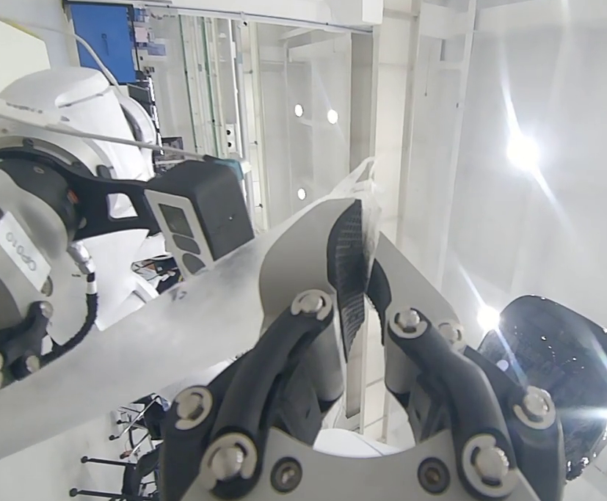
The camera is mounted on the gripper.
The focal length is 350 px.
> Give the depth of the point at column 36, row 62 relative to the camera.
158 cm
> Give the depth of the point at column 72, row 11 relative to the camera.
498 cm
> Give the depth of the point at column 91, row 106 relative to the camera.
26 cm
